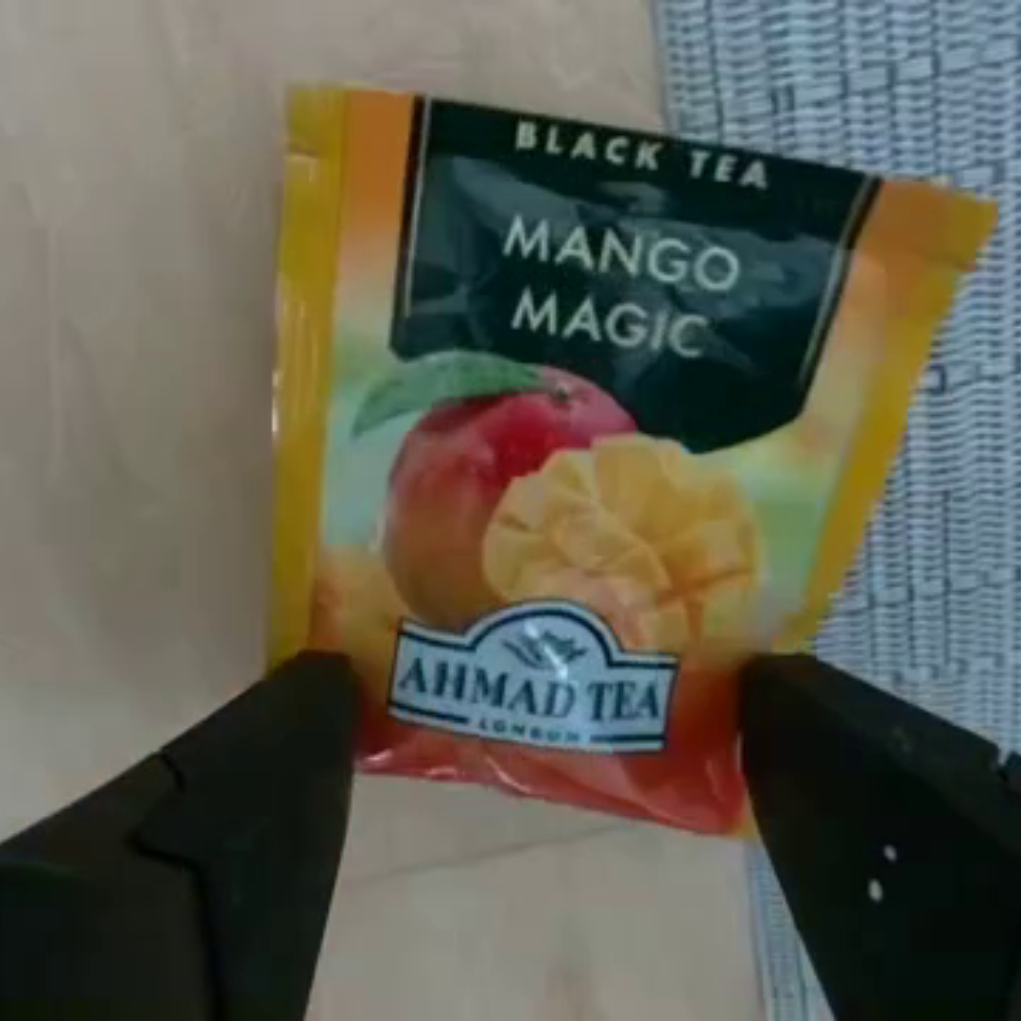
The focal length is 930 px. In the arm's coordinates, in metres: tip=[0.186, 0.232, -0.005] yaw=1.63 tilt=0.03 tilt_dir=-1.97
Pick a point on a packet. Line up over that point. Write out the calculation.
Packet: at (608, 316)
Spot straight below the gripper: (548, 673)
Error right in the image: about 0.003 m
Error up in the image: about 0.042 m
Image right, in the arm's axes = (cos(yaw), sin(yaw)) = (cos(1.63), sin(1.63)) = (-0.059, 0.998)
Image up, in the arm's axes = (-sin(yaw), cos(yaw)) = (-0.998, -0.059)
Move = error right * image right + error up * image up = 0.003 * (-0.059, 0.998) + 0.042 * (-0.998, -0.059) = (-0.042, 0.001) m
New position = tip + move = (0.186, 0.232) + (-0.042, 0.001) = (0.144, 0.233) m
Distance to move = sqrt((-0.042)^2 + 0.001^2) = 0.042 m
Lined up before moving (within 0.02 m)? 0.042 >= 0.02, so no
